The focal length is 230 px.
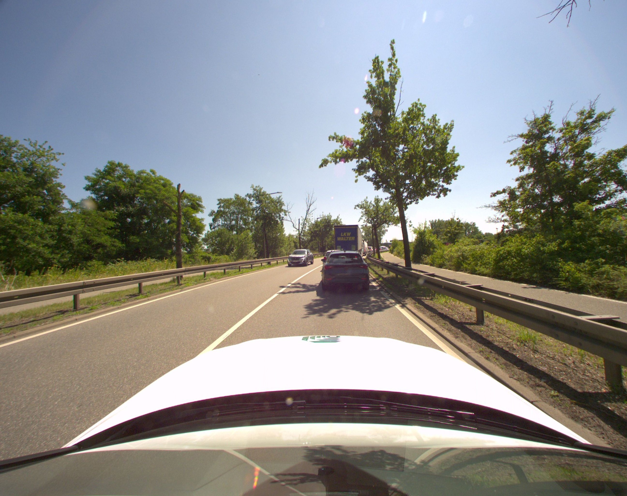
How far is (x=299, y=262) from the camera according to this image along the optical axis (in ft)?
71.1

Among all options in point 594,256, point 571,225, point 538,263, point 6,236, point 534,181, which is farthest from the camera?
point 6,236

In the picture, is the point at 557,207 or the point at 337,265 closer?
the point at 337,265

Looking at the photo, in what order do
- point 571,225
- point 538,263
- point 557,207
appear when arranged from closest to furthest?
point 571,225, point 538,263, point 557,207

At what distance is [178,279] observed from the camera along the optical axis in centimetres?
1111

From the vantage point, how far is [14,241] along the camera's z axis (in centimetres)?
1380

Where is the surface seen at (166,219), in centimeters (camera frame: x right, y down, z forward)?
(-1714, -299, 2647)

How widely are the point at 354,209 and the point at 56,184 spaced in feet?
72.7

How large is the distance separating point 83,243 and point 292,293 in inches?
881

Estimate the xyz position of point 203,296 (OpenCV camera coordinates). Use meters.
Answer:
(-3.82, 1.63, 7.85)

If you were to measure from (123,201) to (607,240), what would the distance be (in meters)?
33.9

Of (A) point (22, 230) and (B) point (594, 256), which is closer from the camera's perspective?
(B) point (594, 256)

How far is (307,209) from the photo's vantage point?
35.2m

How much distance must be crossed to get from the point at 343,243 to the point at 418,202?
45.4 feet

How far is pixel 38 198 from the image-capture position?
15255mm

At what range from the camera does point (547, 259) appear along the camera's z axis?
23.6 feet

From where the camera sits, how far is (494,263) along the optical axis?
947 centimetres

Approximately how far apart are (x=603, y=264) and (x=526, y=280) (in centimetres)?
218

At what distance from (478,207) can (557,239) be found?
415 centimetres

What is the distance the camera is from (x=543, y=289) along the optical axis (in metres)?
6.57

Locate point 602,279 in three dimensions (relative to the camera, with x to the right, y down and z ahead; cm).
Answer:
(669, 77, 552)

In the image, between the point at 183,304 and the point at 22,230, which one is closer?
the point at 183,304

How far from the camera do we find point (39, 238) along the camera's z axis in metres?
15.4
